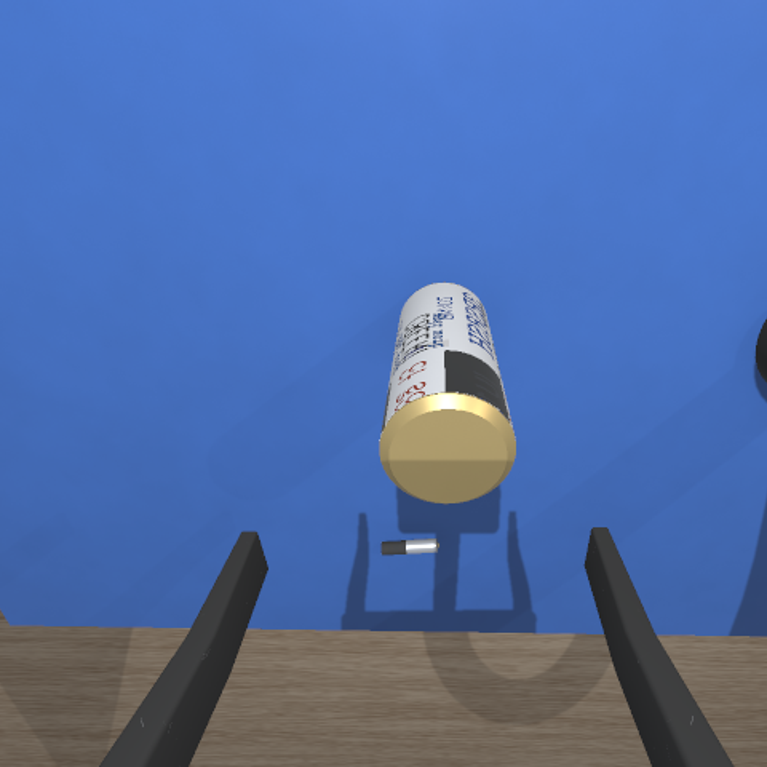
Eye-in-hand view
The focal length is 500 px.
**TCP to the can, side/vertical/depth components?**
0.6 cm to the right, 1.3 cm up and 5.5 cm forward.

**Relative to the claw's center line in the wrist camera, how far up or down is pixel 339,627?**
Target offset 31.2 cm down.

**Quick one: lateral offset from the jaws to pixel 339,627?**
Maybe 8.8 cm to the left.

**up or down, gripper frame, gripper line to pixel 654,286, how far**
Jog 0.7 cm up.

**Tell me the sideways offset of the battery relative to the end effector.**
That's 2.0 cm to the left.

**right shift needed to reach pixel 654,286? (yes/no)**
Yes.

